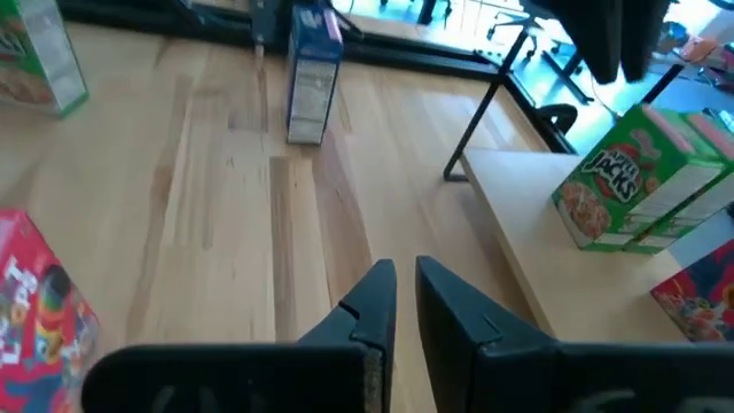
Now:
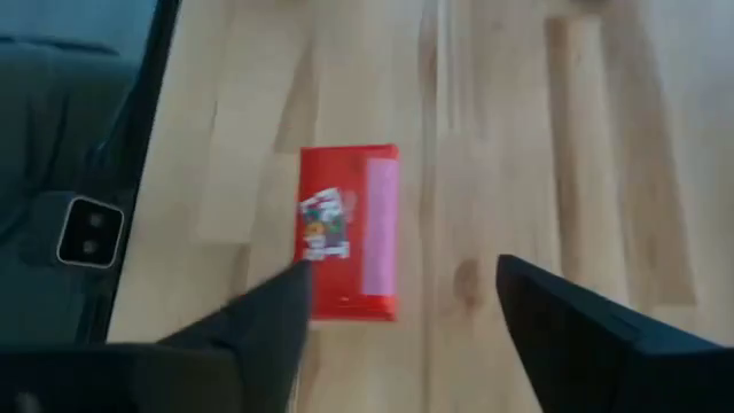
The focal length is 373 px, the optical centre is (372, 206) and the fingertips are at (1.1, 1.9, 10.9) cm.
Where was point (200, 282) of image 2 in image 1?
out of view
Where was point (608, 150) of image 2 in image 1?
[319, 246]
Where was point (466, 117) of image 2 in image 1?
[194, 231]
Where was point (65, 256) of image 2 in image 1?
out of view
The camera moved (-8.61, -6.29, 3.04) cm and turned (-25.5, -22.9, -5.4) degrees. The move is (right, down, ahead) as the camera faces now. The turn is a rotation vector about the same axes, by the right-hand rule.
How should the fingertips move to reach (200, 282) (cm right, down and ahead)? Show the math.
Same point in image 1: out of view, so can't triangulate
Estimated depth ≈ 26.4 cm
Right of the camera = (x - centre x) · depth / focal length = (200 - 372) · 26.4 / 373 = -12.2 cm
Down from the camera = (y - centre y) · depth / focal length = (282 - 206) · 26.4 / 373 = 5.4 cm
From the fingertips = (right, down, depth) - fingertips = (-12.2, 5.4, 26.4) - (1.1, 1.9, 10.9) = (-13.3, 3.5, 15.5) cm
If I closed now, would that point be between the fingertips? no
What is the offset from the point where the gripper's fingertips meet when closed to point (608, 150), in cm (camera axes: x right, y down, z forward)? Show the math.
Same point in image 1: (319, 246)
Lens distortion: small
Corrected for the turn = (319, 246) rotated by (25.5, 22.9, 5.4) degrees = (479, 73)
Shift in x = 479 - 608 = -129 px
Pixels from centre = 479 - 372 = 107 px
Depth = (focal length · move right - pixels from centre · move ahead) / shift = (373 · (-8.61) - 107 · 3.04) / (-129) = (-3211.53 - 325.28) / (-129) = -3536.81 / (-129) = 27.4 cm
Right of the camera ≈ 17.5 cm
Down from the camera ≈ -4.2 cm
From the fingertips = (right, down, depth) - fingertips = (17.5, -4.2, 27.4) - (1.1, 1.9, 10.9) = (16.4, -6.1, 16.5) cm
If I closed now, would that point be between the fingertips? no
